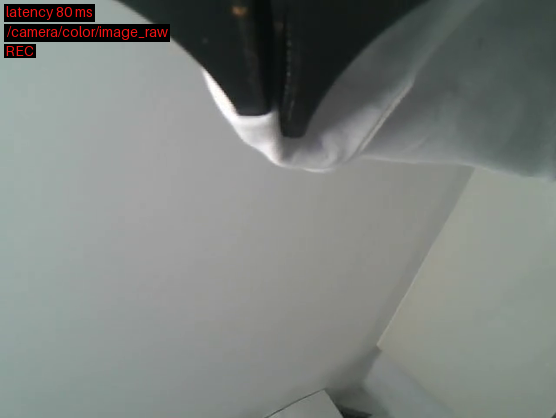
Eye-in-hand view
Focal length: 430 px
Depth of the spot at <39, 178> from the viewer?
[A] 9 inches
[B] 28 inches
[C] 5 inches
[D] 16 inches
D
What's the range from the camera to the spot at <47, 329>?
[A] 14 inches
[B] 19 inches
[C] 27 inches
B
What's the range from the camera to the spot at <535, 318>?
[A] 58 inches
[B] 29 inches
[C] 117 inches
B
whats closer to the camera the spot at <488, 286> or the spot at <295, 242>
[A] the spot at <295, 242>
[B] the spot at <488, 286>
A
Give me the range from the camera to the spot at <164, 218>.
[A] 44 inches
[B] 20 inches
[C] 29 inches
B
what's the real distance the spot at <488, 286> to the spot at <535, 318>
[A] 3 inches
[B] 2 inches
A
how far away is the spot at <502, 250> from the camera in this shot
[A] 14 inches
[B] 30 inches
B
